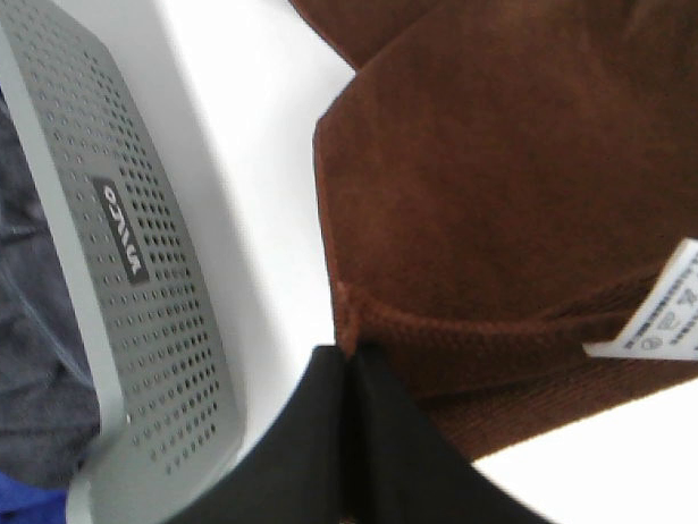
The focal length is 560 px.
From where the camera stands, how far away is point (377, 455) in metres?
0.078

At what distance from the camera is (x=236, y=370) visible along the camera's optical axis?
38.3 cm

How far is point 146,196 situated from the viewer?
0.327 meters

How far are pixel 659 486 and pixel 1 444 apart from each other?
14.93 inches

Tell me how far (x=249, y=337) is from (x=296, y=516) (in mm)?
326

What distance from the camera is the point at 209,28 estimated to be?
387mm

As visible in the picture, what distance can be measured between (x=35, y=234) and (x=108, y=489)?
0.166m

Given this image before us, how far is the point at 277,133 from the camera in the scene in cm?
38.1

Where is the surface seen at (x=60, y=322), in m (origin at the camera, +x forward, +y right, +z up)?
(0.293, -0.149, -0.031)

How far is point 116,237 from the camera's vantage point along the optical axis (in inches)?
10.45

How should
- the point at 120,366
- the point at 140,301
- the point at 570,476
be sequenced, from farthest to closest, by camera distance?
the point at 570,476 > the point at 140,301 > the point at 120,366

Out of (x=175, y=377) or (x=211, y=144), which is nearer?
(x=175, y=377)

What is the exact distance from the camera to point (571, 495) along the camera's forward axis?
36.1cm

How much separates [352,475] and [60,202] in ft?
0.593

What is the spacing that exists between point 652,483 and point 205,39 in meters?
0.410

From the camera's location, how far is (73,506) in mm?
193

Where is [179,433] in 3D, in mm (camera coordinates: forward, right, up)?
(280, -83, -84)

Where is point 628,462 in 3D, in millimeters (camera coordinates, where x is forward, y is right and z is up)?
(357, 172, -123)

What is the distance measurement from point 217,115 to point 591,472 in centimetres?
33.7

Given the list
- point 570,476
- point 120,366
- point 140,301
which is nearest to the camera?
point 120,366

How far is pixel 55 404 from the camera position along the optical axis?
29.4 cm

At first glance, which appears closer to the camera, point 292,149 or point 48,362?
point 48,362

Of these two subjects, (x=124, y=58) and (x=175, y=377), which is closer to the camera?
(x=175, y=377)
